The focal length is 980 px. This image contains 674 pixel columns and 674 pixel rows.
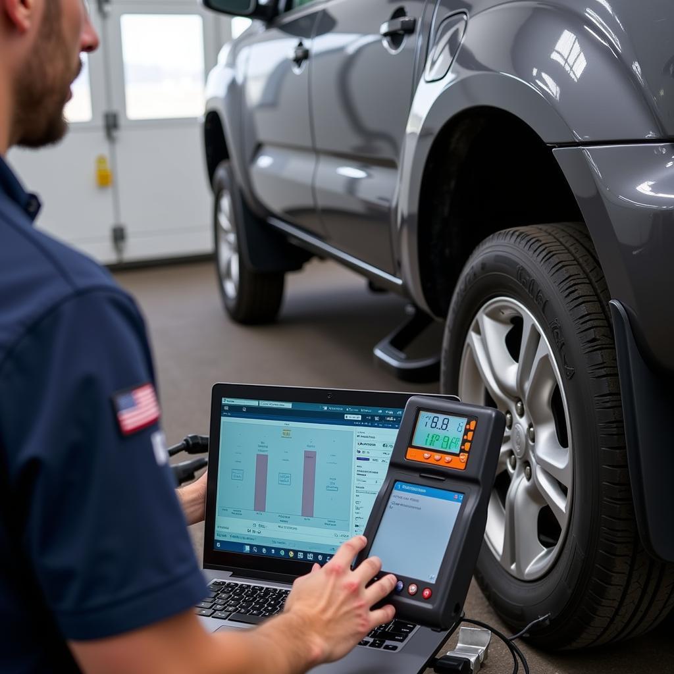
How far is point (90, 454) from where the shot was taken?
2.55ft

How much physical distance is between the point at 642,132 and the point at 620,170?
0.22 feet

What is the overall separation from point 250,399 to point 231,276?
2964 mm

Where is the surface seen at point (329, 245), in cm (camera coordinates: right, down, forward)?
(-2, -30, 323)

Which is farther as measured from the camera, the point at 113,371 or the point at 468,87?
the point at 468,87

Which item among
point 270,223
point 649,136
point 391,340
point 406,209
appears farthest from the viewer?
point 270,223

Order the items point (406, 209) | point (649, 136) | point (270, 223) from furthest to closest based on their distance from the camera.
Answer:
point (270, 223) > point (406, 209) > point (649, 136)

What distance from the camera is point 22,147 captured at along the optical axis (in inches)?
39.3

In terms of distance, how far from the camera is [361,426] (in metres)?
1.62

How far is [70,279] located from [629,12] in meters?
1.11

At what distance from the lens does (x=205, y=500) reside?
1.71 m

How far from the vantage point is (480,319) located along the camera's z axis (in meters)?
2.05

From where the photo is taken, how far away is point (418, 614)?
4.18 ft

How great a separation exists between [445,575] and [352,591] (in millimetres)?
162

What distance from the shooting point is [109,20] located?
19.7 ft

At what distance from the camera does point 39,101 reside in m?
0.88

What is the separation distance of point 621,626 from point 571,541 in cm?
20

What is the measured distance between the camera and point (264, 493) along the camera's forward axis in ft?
5.49

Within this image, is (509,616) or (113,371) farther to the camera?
(509,616)

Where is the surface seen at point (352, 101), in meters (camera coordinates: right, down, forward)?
(0.04, -0.65, 2.69)

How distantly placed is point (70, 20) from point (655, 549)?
4.00 ft

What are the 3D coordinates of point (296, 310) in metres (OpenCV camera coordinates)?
(-0.21, -0.14, 5.00)

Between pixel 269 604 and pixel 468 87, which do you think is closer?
pixel 269 604
